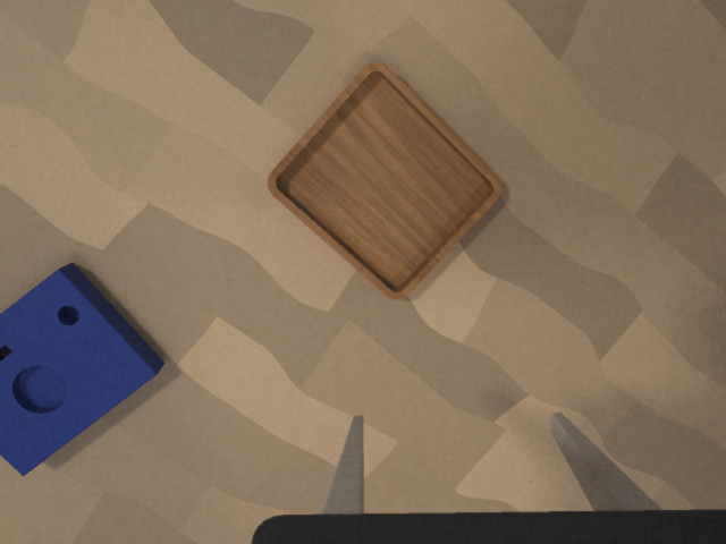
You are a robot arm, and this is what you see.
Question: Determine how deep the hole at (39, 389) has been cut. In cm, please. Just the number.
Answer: 0.6

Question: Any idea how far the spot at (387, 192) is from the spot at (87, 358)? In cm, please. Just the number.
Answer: 14.6

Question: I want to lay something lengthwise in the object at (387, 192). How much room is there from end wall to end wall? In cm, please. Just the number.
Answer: 7.3

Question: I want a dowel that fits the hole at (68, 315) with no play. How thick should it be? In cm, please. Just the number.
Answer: 0.8

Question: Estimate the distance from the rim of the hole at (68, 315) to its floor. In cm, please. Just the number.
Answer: 0.8

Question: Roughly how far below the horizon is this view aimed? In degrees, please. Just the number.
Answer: 77

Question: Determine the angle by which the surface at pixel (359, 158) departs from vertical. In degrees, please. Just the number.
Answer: 90

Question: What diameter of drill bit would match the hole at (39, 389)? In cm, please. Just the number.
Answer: 2.1

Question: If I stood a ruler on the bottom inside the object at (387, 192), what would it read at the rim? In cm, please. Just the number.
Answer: 0.8

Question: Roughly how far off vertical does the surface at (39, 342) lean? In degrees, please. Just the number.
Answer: 90

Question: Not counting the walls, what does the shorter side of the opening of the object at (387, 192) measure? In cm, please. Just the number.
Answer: 6.4

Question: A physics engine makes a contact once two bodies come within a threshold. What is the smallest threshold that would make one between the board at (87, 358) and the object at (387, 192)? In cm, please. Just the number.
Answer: 8.6

